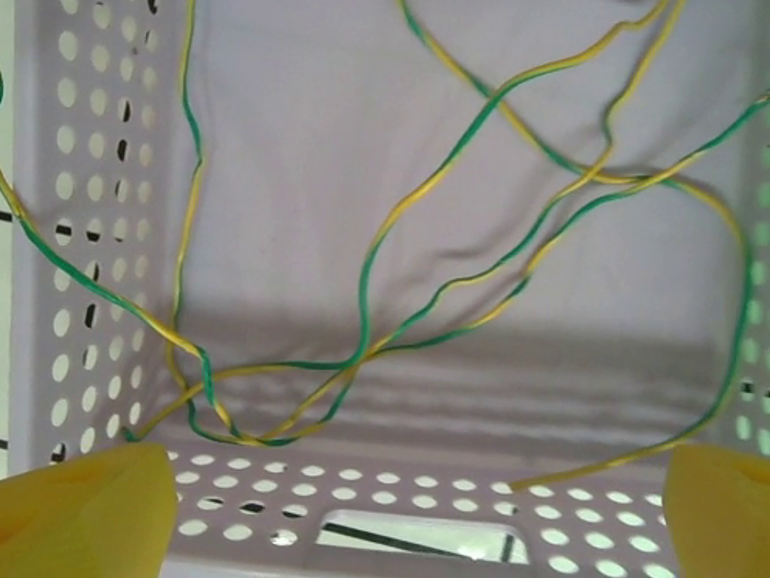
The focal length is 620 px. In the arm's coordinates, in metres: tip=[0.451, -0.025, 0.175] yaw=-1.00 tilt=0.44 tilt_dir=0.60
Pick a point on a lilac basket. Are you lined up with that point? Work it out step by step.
Lilac basket: at (87, 184)
Where the gripper would land: (421, 325)
Offset right in the image: about -0.113 m
Offset up in the image: about 0.055 m
Image right, in the arm's axes = (cos(yaw), sin(yaw)) = (cos(-1.00), sin(-1.00)) = (0.540, -0.841)
Image up, in the arm's axes = (-sin(yaw), cos(yaw)) = (0.841, 0.540)
Move = offset right * image right + offset up * image up = -0.113 * (0.540, -0.841) + 0.055 * (0.841, 0.540) = (-0.015, 0.125) m
Goal = tip + move = (0.451, -0.025) + (-0.015, 0.125) = (0.436, 0.100) m
Distance to move = sqrt((-0.015)^2 + 0.125^2) = 0.126 m
Lined up (within 0.02 m)? 0.126 >= 0.02, so no
